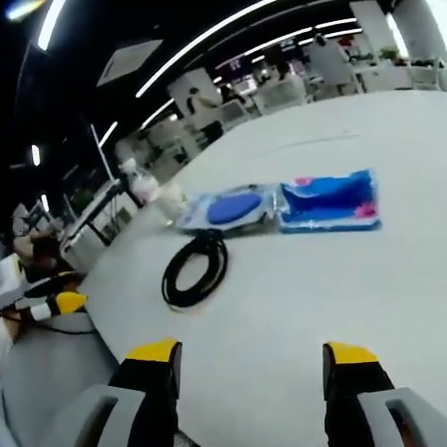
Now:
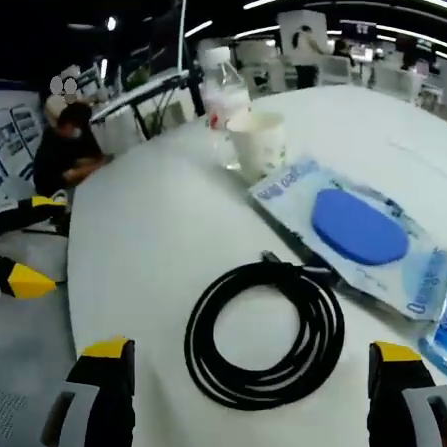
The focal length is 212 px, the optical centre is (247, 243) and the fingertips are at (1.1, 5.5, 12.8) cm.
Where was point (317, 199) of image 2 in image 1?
[208, 210]
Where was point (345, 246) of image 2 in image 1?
[224, 218]
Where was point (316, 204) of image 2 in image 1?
[208, 212]
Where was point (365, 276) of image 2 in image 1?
[238, 222]
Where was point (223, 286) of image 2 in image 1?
[174, 261]
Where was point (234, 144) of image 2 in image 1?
[158, 207]
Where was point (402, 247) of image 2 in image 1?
[256, 199]
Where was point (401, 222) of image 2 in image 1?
[256, 190]
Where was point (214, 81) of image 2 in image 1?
[134, 180]
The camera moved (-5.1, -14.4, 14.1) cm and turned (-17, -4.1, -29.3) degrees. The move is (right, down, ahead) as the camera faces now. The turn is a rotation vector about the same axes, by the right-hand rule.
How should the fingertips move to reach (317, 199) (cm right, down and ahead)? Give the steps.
In image 1: (208, 210)
Lens distortion: small
Corrected for the turn = (208, 210) rotated by (17, 4.1, 29.3) degrees = (260, 131)
Disparity in y = 131 - 199 = -68 px
Pixels from centre = 131 - 243 = -112 px
Depth = (focal length · move down - pixels from centre · move ahead) / disparity = (212 · (-14.4) - (-112) · 14.1) / (-68) = (-3052.8 - (-1579.2)) / (-68) = -1473.6 / (-68) = 21.7 cm
Right of the camera ≈ 7.5 cm
Down from the camera ≈ -4.8 cm
From the fingertips = (right, down, depth) - fingertips = (7.5, -4.8, 21.7) - (1.1, 5.5, 12.8) = (6.4, -10.3, 8.9) cm
Between the fingers? no
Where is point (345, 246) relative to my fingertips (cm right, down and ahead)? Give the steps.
In image 1: (224, 218)
Lens distortion: small
Corrected for the turn = (224, 218) rotated by (17, 4.1, 29.3) degrees = (271, 148)
Disparity in y = 148 - 246 = -98 px
Pixels from centre = 148 - 243 = -95 px
Depth = (focal length · move down - pixels from centre · move ahead) / disparity = (212 · (-14.4) - (-95) · 14.1) / (-98) = (-3052.8 - (-1339.5)) / (-98) = -1713.3 / (-98) = 17.5 cm
Right of the camera ≈ 8.8 cm
Down from the camera ≈ 0.2 cm
From the fingertips = (right, down, depth) - fingertips = (8.8, 0.2, 17.5) - (1.1, 5.5, 12.8) = (7.7, -5.3, 4.7) cm
Between the fingers? no
